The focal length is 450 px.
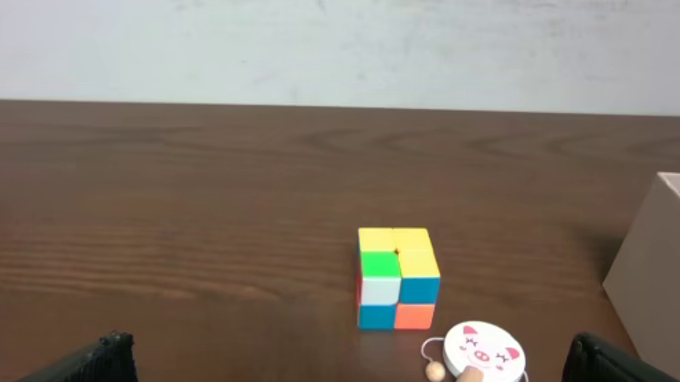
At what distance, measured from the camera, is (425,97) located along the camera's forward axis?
0.612 metres

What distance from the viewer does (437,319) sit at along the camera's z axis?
0.314 m

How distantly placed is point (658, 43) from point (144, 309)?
659mm

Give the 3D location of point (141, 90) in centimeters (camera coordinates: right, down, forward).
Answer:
(-27.1, -13.7, 61.4)

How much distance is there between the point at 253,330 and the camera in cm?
30.3

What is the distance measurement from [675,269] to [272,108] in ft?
1.597

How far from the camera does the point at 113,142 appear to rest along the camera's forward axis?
52.2cm

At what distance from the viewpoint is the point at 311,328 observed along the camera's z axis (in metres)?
0.305

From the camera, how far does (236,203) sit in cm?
42.6

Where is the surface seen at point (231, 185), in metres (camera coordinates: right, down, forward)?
(-0.109, -0.005, 0.451)

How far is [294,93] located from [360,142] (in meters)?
0.138

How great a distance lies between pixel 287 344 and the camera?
0.294 meters

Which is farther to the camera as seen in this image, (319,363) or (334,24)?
(334,24)

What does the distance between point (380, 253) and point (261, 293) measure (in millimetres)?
98

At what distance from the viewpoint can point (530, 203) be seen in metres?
0.436

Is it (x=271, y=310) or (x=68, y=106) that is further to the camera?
(x=68, y=106)

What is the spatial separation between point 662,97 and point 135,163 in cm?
67.9

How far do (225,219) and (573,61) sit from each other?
1.587 ft

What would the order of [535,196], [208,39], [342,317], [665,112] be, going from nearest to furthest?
[342,317] → [535,196] → [208,39] → [665,112]

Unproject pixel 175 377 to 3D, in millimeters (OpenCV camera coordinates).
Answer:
(-101, 114, 272)

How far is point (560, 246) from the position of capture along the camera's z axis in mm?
382

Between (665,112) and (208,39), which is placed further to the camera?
(665,112)

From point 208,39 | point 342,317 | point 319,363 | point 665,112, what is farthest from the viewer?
point 665,112
